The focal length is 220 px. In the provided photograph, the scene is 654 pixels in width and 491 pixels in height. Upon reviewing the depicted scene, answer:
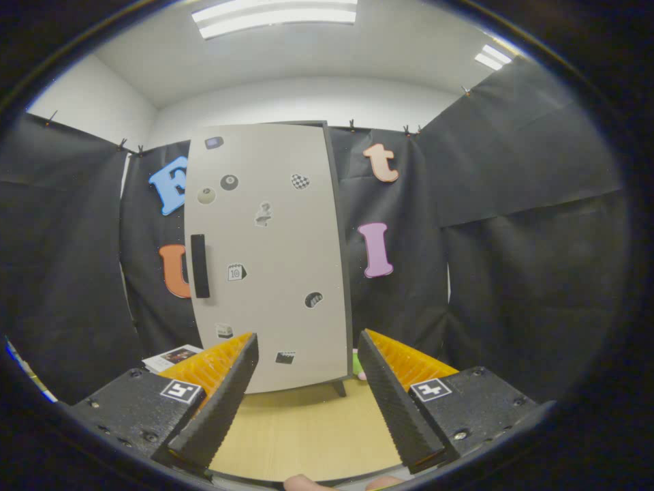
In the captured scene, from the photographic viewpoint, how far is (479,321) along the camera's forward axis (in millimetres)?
831

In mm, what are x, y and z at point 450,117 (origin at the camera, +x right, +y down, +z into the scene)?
(665, -744, 790)

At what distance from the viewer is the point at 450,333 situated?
3.388ft

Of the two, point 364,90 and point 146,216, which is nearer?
point 146,216

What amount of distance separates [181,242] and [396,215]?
1.114 m

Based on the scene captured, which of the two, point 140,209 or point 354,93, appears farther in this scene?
point 354,93

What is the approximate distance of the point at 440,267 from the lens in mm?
1097

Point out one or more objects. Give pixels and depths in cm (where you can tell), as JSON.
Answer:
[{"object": "printed leaflet", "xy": [172, 356], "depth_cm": 59.7}, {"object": "shoe cabinet", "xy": [268, 260]}, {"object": "wooden table", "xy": [302, 430]}, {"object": "black vertical handle", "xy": [199, 266]}, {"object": "short dark cabinet leg", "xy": [340, 389], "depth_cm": 56.5}]

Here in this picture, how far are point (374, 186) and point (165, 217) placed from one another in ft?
3.728

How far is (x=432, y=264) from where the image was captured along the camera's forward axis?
1099 mm

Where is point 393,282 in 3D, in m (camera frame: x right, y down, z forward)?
(0.349, 0.218, 1.092)

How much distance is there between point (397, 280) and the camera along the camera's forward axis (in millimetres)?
1094

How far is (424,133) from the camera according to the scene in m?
1.051

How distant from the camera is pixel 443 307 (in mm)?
1080

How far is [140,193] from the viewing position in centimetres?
89.0

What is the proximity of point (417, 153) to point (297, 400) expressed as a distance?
4.985ft

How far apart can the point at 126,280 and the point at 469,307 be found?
6.066 feet

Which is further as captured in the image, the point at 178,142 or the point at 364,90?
the point at 364,90
